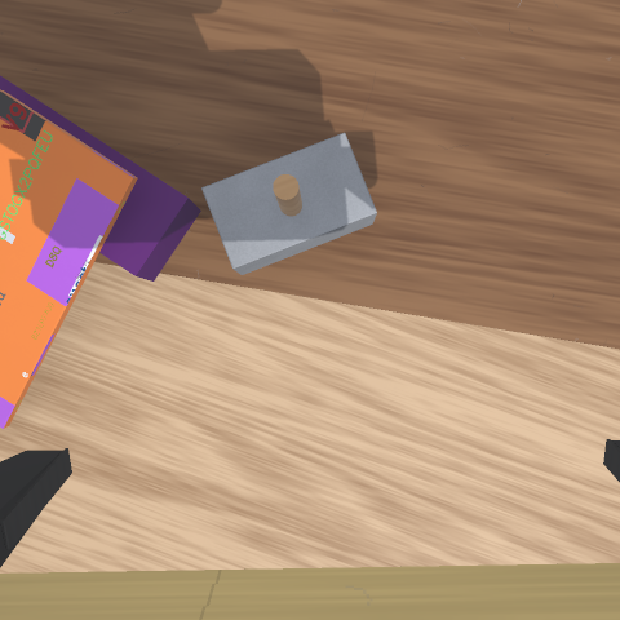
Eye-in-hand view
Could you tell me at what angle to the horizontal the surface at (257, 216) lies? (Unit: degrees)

0°

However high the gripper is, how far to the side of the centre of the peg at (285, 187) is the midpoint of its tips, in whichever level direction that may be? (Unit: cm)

7.4 cm

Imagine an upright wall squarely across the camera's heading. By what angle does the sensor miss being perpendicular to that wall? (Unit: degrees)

3°

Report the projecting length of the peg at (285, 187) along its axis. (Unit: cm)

2.7 cm

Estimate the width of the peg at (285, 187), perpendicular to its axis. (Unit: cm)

0.9 cm

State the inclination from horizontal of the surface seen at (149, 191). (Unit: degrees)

0°

